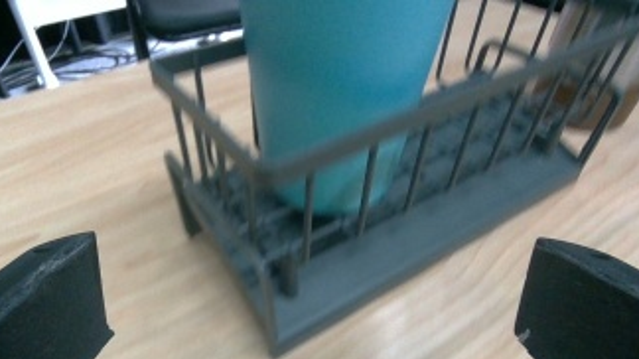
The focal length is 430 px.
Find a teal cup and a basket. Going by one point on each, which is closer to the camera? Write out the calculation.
Teal cup: pixel (342, 54), depth ≈ 13.0 cm
Basket: pixel (490, 158), depth ≈ 24.2 cm
Compare the depths: 13.0 < 24.2
Answer: teal cup
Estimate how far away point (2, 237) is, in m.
0.250
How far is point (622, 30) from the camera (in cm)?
18.5
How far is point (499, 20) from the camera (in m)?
0.463
